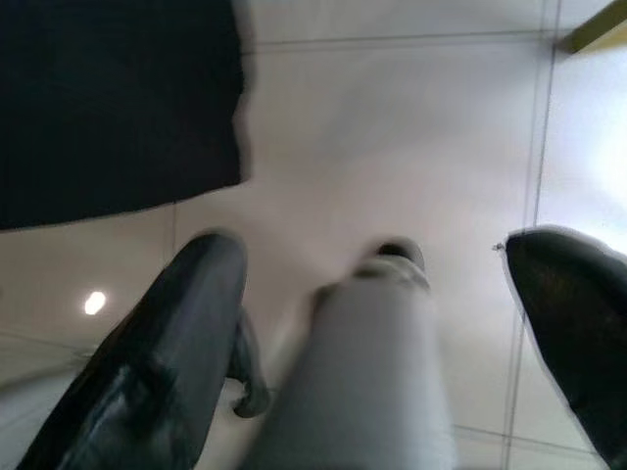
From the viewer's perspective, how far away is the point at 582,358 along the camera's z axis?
2.91 inches

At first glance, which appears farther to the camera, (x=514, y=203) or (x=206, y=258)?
(x=514, y=203)

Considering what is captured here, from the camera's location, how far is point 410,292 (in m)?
0.257

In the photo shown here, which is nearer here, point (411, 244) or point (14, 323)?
point (411, 244)

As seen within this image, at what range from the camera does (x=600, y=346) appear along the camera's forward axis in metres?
0.070

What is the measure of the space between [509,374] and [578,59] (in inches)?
18.87

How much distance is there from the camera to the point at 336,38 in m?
0.603

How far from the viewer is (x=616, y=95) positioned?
0.567 metres

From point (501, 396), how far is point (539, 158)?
370 millimetres

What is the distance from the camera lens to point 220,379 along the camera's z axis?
0.086 metres

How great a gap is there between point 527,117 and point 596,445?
0.614m

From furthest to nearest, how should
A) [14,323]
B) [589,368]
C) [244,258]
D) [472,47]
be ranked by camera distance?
[14,323] → [472,47] → [244,258] → [589,368]

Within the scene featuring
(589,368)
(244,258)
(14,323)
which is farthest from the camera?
(14,323)

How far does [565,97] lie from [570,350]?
630 millimetres

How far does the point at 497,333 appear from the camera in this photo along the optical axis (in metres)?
0.609

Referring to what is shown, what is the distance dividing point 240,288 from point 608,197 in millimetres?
670

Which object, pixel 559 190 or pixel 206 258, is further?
pixel 559 190

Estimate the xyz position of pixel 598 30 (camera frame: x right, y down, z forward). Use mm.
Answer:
(346, -244, 475)

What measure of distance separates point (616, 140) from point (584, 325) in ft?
2.150

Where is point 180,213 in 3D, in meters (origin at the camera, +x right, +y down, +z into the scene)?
(-0.226, -0.029, 0.666)

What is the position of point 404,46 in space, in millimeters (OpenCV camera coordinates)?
(137, -280, 592)

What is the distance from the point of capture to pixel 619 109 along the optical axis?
56.9cm

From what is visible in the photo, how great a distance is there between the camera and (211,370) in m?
0.077
